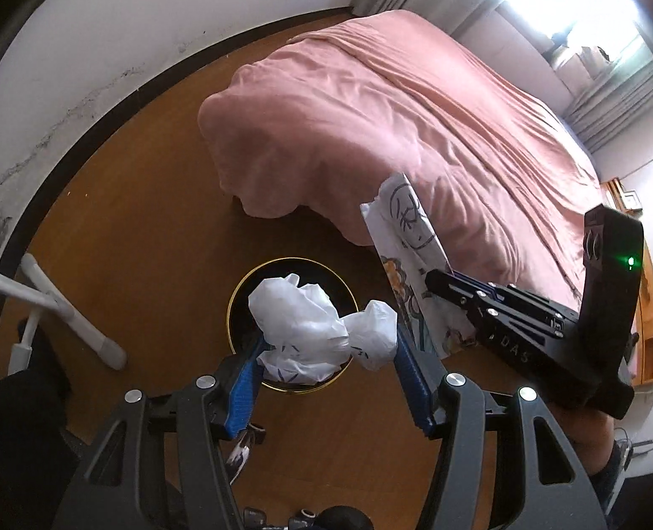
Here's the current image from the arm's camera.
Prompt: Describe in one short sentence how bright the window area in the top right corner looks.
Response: The window area is very bright and overexposed.

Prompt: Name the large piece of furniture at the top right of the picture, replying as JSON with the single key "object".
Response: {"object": "bed"}

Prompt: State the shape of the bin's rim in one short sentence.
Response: The bin's rim is round.

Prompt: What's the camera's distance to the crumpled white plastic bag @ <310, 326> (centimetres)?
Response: 9.6 cm

